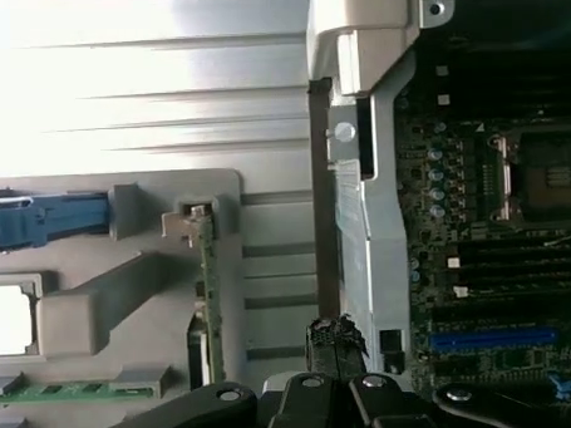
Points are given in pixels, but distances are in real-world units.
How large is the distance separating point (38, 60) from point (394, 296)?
320 mm

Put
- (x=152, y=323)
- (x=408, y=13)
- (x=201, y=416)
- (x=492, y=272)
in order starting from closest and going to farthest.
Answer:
(x=201, y=416), (x=408, y=13), (x=492, y=272), (x=152, y=323)

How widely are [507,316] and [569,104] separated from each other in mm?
162

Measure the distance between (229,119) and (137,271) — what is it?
12.9 cm

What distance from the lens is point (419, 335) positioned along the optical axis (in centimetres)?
36.3

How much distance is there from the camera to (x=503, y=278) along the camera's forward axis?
0.35 metres

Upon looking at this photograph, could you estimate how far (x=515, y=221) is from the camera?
35.2 centimetres

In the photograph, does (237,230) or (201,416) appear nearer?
(201,416)

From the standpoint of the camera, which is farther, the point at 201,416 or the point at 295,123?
the point at 295,123

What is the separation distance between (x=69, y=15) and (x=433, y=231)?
31.3 centimetres

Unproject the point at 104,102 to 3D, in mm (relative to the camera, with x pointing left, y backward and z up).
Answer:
(135, -373, 84)

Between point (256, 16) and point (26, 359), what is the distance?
30.3cm

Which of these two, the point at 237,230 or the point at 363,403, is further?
the point at 237,230

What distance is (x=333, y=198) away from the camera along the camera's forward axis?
35.5cm

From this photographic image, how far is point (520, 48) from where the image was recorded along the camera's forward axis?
1.124ft

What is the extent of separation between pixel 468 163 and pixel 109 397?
30.3cm

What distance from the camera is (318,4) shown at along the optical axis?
8.21 inches

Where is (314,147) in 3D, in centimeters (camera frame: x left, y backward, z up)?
(-2.1, -35.5, 4.8)

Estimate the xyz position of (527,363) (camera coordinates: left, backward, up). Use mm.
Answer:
(-181, -363, -112)

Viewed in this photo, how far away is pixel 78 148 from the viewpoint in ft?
1.24

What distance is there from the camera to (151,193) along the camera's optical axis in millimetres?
373

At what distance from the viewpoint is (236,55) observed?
0.37 meters

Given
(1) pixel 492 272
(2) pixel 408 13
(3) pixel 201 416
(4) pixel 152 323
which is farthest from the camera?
(4) pixel 152 323
